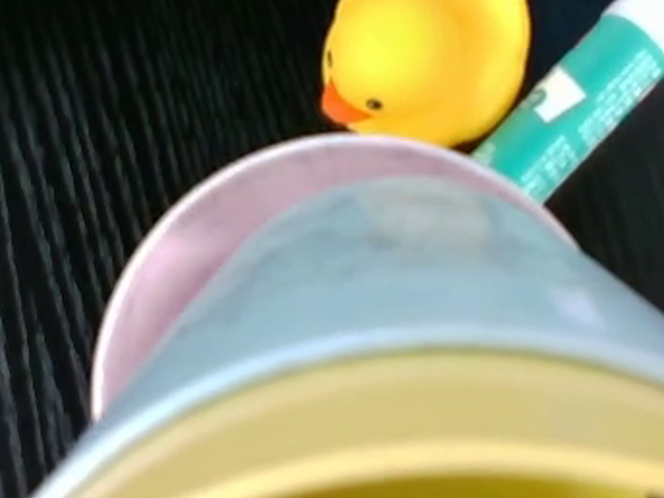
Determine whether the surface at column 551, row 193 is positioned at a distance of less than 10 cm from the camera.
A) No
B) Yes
A)
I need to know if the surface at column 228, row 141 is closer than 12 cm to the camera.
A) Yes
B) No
B)
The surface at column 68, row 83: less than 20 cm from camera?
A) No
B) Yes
A)
